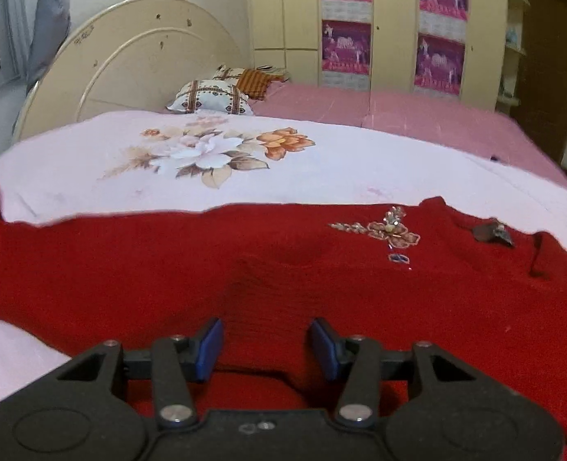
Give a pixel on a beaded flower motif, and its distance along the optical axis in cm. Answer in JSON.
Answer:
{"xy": [392, 232], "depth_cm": 23.0}

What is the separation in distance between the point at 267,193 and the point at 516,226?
0.265 meters

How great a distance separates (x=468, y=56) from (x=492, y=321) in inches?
97.93

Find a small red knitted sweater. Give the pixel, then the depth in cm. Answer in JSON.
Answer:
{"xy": [235, 271], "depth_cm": 16.2}

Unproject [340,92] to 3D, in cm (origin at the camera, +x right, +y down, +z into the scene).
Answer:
(36.0, -86.8, 174.2)

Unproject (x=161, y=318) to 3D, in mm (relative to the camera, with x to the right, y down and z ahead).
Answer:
(-63, 45, 143)

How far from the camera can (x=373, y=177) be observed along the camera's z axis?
12.18 inches

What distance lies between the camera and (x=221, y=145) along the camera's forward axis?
1.215ft

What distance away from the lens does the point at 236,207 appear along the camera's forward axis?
9.63 inches

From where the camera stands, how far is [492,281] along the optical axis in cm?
17.1

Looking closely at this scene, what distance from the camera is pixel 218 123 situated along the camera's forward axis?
43.7cm

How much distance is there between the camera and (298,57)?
219.1cm

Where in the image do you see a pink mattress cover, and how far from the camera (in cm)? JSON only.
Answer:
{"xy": [419, 115], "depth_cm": 122.7}

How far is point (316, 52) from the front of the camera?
83.56 inches

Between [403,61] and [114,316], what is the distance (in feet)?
8.168

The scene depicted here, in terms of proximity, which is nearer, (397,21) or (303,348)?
(303,348)

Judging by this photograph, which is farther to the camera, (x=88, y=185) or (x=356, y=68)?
(x=356, y=68)

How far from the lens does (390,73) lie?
6.743 ft

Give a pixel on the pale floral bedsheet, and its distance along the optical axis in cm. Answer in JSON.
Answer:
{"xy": [210, 160], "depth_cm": 33.9}

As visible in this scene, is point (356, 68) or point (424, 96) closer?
point (424, 96)

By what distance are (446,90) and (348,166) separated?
230.4 cm

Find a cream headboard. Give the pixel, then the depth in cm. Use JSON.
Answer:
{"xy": [141, 54], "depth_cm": 110.5}
